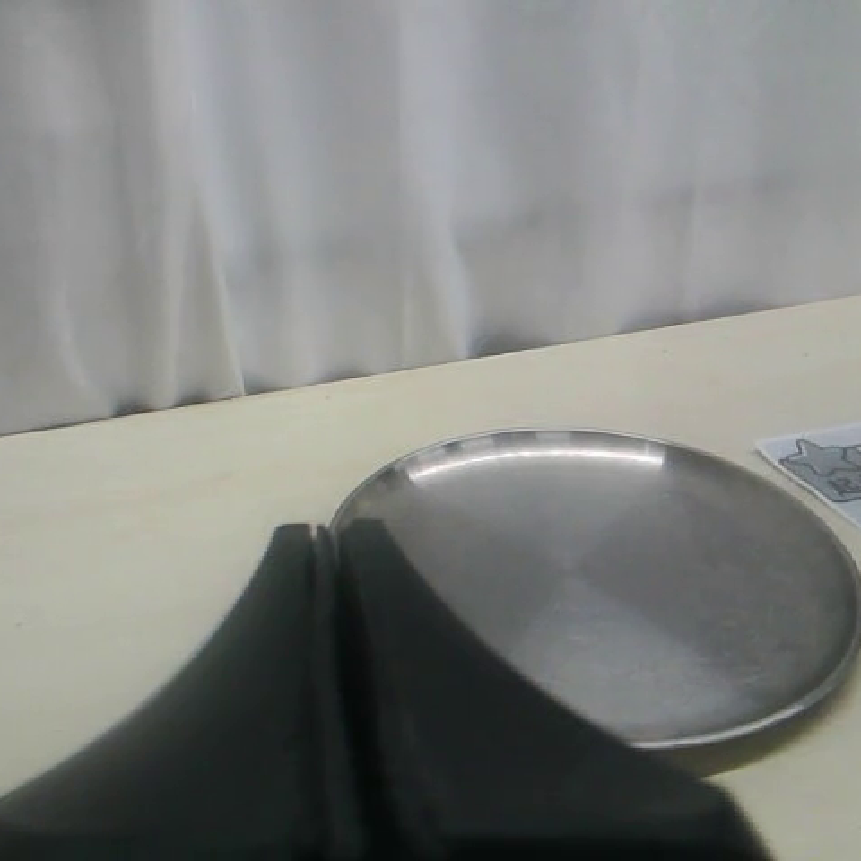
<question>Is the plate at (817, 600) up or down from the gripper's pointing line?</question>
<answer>down</answer>
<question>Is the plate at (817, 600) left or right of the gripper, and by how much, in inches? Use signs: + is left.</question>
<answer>-8.8</answer>
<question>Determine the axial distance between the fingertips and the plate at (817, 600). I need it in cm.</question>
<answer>24.9</answer>
